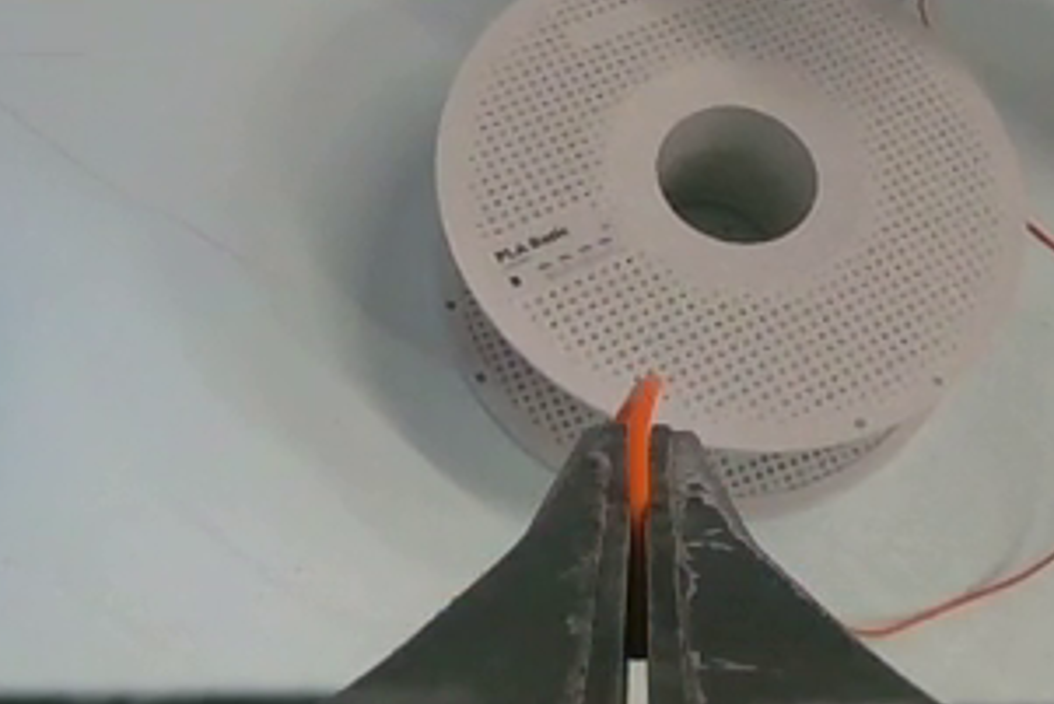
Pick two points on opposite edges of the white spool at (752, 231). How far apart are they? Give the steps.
Actual size: about 19.2 cm
Edge pixels: (446, 231), (1020, 231)
Size in the image = 1020 - 446 = 574 px
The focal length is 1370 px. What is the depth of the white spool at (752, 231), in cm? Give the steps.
Depth = focal length * actual size / size in the image = 1370 * 19.2 / 574 = 45.8 cm
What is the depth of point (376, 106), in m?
0.531
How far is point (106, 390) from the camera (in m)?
0.461
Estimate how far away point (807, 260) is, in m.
0.447
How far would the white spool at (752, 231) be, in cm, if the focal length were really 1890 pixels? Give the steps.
Depth = focal length * actual size / size in the image = 1890 * 19.2 / 574 = 63.2 cm
